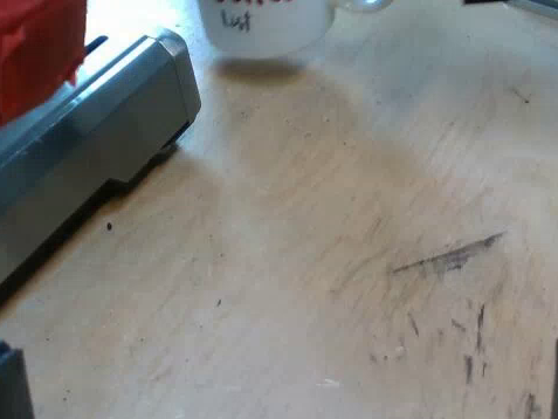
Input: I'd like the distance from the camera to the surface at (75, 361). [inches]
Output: 11 in.
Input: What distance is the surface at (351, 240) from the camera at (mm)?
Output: 336 mm.
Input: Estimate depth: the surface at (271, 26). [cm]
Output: 38 cm.
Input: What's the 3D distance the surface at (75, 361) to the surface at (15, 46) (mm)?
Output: 207 mm.
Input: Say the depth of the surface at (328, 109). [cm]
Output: 41 cm.
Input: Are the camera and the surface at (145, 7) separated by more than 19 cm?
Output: Yes.
